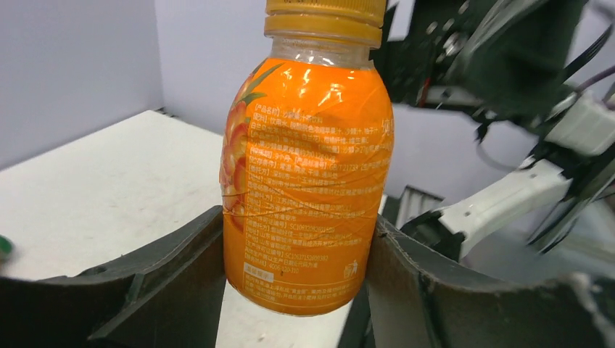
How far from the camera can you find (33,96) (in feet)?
1.99

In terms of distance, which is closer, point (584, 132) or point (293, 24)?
point (293, 24)

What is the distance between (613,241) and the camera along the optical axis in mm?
744

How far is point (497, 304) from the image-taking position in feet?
0.14

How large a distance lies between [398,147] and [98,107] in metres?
0.72

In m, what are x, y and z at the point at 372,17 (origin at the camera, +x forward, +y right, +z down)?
(0.093, 0.020, -0.048)

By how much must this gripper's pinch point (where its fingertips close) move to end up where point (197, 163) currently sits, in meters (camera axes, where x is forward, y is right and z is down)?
(0.572, -0.244, -0.050)

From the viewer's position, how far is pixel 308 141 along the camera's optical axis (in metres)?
0.09

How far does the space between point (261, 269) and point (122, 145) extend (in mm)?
757

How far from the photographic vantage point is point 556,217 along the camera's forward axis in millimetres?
626

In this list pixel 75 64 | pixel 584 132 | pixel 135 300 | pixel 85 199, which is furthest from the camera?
pixel 75 64

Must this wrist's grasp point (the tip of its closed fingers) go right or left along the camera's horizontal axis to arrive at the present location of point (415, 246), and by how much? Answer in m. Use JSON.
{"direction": "right", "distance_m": 0.039}

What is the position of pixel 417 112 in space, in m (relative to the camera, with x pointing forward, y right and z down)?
(0.676, 0.241, -0.141)

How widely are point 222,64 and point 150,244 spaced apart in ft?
2.60

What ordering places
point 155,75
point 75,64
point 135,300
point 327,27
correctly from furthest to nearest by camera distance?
point 155,75 → point 75,64 → point 327,27 → point 135,300

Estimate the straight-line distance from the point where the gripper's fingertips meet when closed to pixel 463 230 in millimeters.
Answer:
359

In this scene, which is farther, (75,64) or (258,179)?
(75,64)

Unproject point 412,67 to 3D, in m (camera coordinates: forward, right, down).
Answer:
(0.225, 0.077, -0.079)

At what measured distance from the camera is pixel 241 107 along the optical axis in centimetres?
9.9

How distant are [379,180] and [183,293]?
7.0 centimetres

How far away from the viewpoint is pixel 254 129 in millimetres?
95

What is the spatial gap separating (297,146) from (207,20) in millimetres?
801

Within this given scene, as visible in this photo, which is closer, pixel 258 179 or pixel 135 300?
pixel 135 300

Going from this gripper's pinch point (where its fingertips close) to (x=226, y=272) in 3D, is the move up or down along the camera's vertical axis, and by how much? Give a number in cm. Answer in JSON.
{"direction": "down", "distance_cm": 2.0}

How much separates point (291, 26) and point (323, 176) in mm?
45

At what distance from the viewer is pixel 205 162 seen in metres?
0.73

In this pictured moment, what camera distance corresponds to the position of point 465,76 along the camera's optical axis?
129 millimetres
